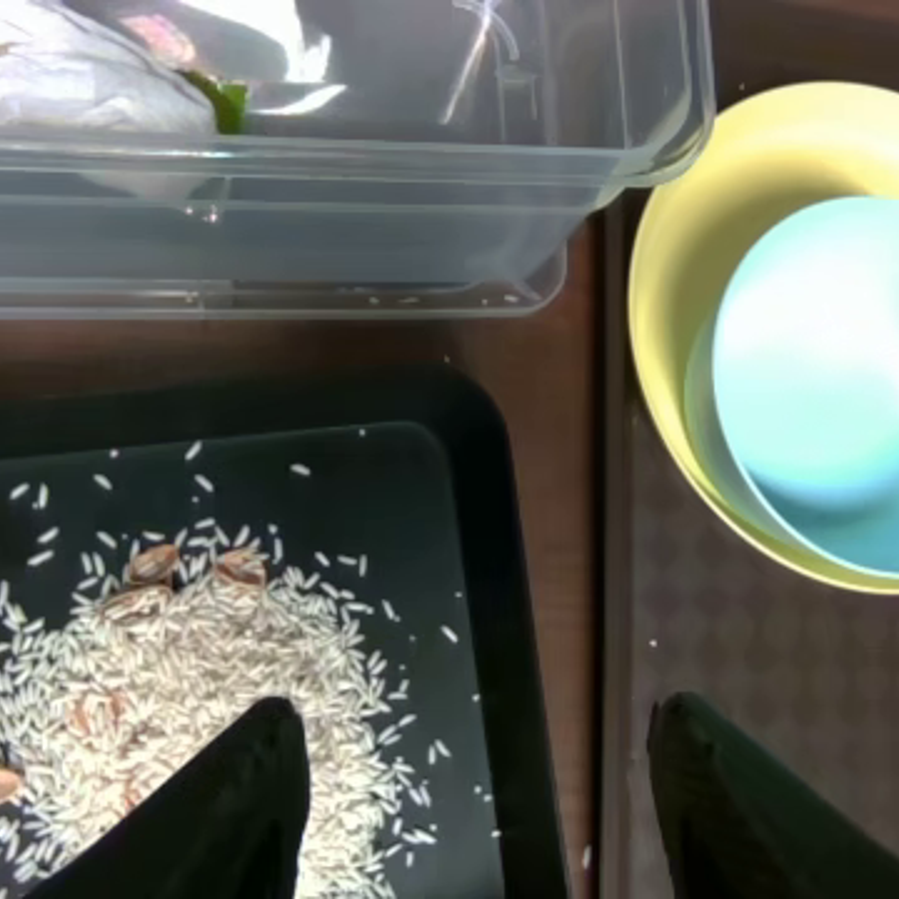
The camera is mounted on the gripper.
Q: Give the depth of the light blue bowl at pixel column 882, row 375 relative to the camera.
A: 29.9 cm
Q: Horizontally speaking, is the light blue bowl at pixel column 882, row 375 right of the tool tip?
A: Yes
Q: Horizontal alignment with the black tray at pixel column 400, row 500 requires moving which way, left or right?
A: Left
Q: What's the approach-axis offset to the black tray at pixel column 400, row 500 from the fingertips?
A: 15.7 cm
